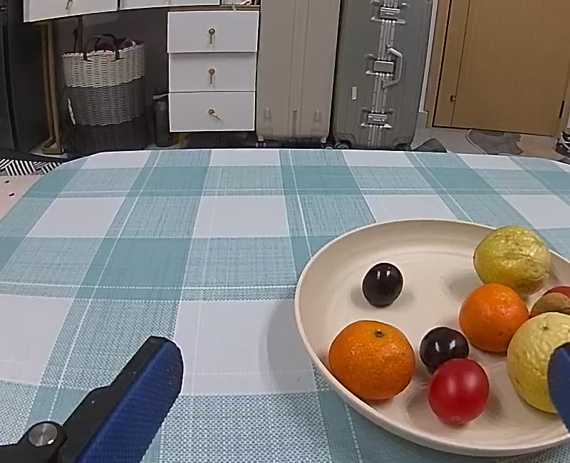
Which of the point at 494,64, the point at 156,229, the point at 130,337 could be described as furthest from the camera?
the point at 494,64

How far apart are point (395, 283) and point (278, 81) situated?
1.684m

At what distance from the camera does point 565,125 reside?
2.191m

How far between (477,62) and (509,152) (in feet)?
1.862

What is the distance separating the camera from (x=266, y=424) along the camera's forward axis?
0.718 ft

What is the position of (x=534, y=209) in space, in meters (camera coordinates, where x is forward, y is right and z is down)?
(0.445, 0.285, -0.025)

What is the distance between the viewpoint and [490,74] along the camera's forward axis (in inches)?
82.07

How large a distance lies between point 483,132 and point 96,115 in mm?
1987

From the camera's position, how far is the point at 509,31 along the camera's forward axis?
6.445 feet

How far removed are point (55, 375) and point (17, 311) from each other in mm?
80

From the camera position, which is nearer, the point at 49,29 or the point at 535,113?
the point at 49,29

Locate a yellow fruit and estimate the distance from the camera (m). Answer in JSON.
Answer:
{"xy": [533, 367], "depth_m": 0.193}

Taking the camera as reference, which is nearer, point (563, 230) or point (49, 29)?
point (563, 230)

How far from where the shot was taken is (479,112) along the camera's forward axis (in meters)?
2.193

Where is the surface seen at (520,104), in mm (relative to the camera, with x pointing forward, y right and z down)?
(2147, 1311, -725)

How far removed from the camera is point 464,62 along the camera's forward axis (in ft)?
6.794

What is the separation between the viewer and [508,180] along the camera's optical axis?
51.6 cm

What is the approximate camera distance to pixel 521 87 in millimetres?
2102
